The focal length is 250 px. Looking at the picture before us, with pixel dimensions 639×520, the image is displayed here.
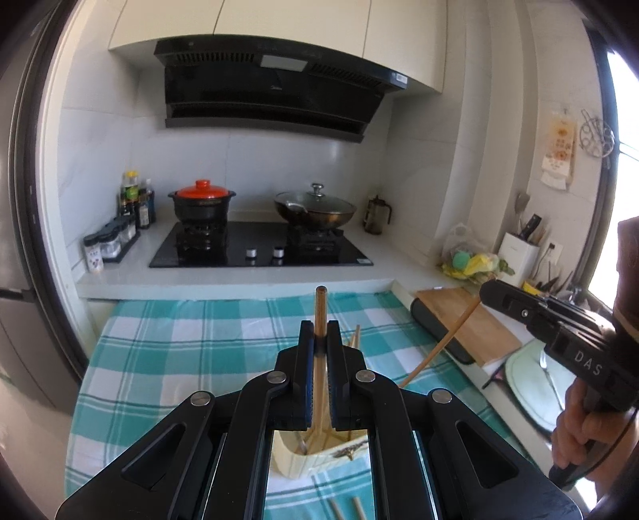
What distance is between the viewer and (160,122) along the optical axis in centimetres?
79.1

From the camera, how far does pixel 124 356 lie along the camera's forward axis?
389mm

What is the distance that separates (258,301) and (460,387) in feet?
1.876

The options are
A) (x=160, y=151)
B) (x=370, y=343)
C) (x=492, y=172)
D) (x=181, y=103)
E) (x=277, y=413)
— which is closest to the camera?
(x=277, y=413)

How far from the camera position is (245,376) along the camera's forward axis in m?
0.439

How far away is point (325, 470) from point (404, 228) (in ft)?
3.258

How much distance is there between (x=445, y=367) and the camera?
1.709ft

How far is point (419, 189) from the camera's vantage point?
961mm

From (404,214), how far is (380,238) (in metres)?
0.172

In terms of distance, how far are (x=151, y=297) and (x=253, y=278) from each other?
0.301 meters

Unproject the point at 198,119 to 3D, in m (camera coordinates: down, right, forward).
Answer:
(-0.581, -0.476, 0.780)

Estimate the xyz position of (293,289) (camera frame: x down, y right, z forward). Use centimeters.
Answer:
(7.0, -6.8, 69.4)

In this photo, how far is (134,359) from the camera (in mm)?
394

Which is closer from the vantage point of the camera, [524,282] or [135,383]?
[135,383]

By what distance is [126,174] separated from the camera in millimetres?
751

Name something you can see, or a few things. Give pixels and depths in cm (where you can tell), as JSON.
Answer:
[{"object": "black hob", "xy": [260, 249], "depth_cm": 83.4}, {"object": "checked cloth", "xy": [179, 352], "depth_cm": 45.0}, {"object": "pale green plate", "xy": [535, 379]}, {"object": "wooden chopstick", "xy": [320, 303], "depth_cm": 14.2}, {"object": "red-lidded pot", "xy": [201, 204], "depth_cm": 72.1}, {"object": "cream utensil holder", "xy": [319, 456], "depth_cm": 22.7}]

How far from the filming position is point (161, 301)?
570 millimetres

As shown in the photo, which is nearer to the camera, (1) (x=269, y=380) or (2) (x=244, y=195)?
(1) (x=269, y=380)
